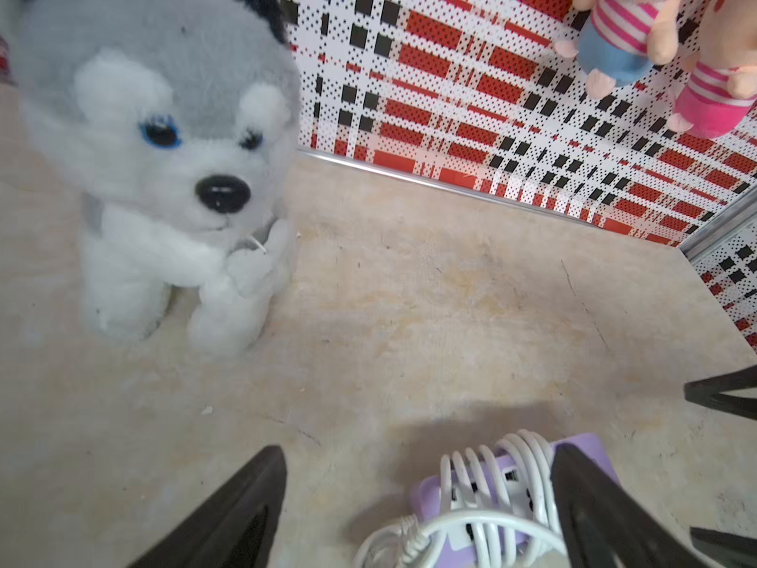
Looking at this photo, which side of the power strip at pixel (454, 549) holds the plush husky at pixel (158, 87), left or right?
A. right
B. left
B

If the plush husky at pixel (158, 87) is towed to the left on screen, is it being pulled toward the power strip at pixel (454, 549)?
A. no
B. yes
A

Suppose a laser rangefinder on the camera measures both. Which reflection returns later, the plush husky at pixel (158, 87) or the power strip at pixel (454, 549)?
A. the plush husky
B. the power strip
B

